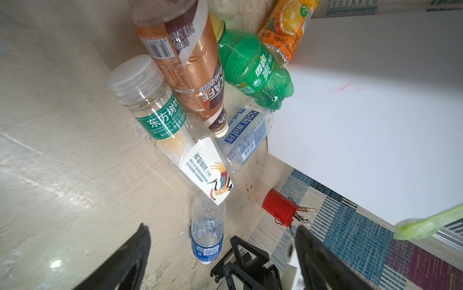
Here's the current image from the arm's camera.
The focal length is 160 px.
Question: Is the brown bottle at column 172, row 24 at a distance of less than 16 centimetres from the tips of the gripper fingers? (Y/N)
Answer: Y

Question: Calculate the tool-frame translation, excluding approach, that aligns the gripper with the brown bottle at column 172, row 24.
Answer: 3.1 centimetres left, then 10.3 centimetres up

